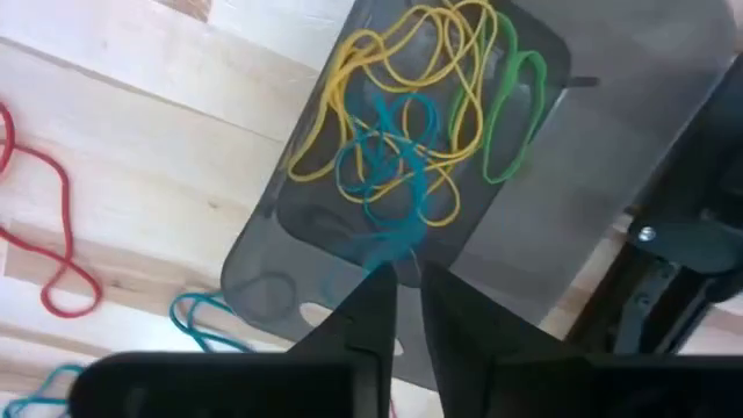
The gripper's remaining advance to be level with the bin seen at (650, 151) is 15 centimeters.
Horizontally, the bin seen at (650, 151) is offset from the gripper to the right.
